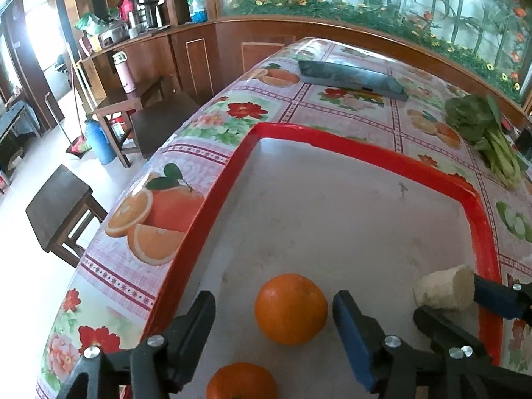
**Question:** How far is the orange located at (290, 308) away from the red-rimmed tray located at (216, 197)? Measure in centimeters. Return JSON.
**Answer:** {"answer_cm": 7.9}

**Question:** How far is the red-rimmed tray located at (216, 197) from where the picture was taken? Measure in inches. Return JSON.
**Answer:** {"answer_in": 5.4}

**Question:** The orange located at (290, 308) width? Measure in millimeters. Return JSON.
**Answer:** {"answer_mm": 34}

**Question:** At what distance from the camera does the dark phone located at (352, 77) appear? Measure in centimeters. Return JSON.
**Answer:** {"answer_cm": 26.3}

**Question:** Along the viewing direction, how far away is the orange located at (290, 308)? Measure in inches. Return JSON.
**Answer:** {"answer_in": 3.8}

